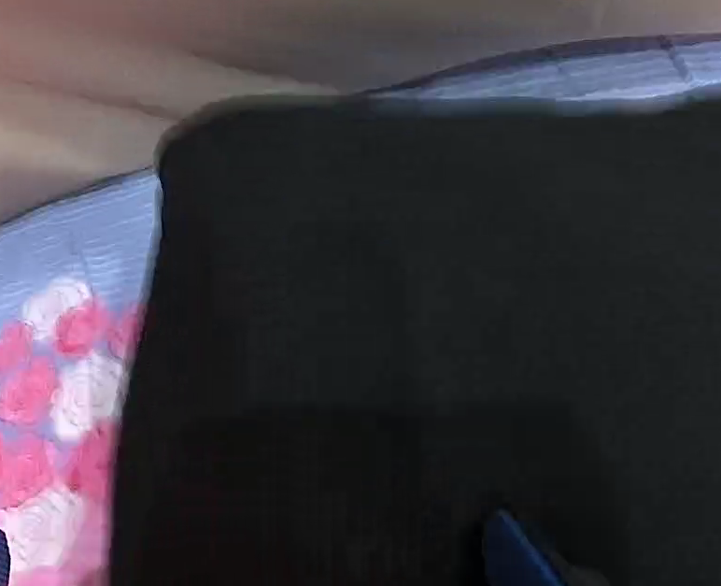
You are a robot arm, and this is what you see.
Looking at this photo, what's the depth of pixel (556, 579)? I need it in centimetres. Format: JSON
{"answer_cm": 7.8}
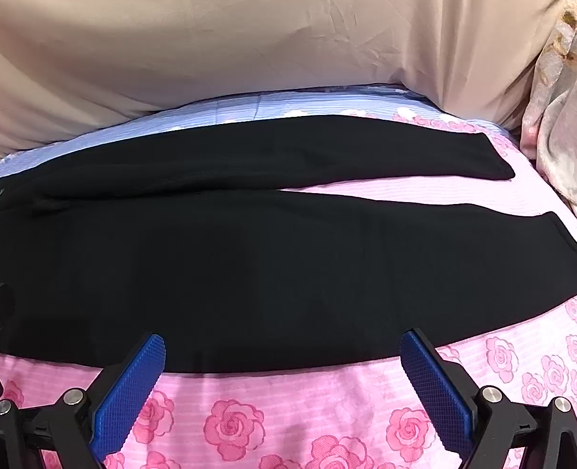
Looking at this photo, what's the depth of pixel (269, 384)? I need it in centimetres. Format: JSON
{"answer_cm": 15.8}
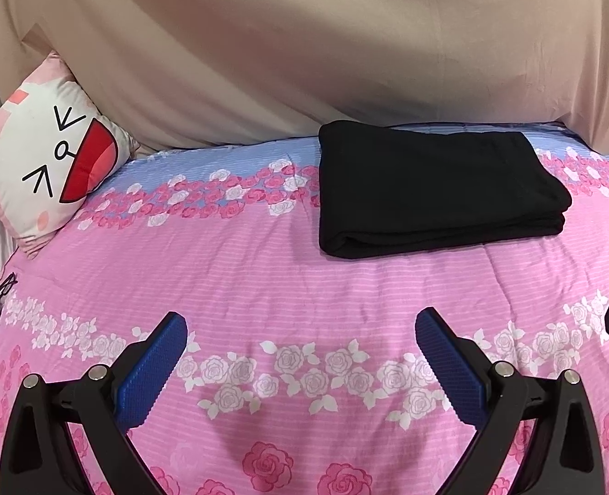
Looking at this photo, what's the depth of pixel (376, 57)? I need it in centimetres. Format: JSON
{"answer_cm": 29.5}
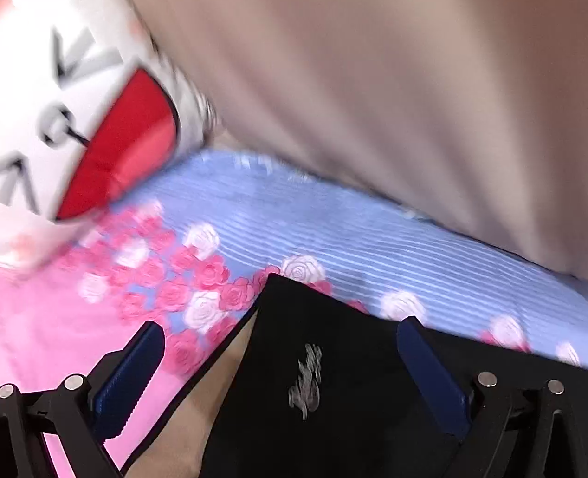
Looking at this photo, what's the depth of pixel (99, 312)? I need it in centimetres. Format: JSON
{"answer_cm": 20.5}
